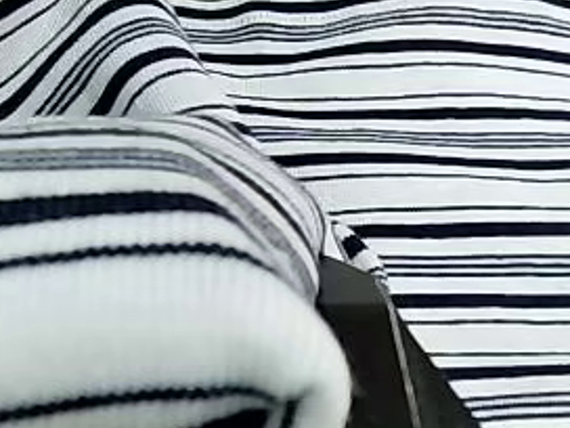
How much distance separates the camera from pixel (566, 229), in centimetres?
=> I'd say 15.4 cm.
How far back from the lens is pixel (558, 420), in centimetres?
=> About 12.9 cm.
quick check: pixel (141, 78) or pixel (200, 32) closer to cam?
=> That's pixel (141, 78).
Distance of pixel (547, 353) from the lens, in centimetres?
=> Roughly 13.6 cm.
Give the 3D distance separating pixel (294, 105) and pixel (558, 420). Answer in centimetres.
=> My estimate is 9.7 cm.
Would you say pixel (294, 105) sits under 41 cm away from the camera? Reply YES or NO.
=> YES
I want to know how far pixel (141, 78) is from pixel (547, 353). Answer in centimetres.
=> Somewhere around 11.2 cm.
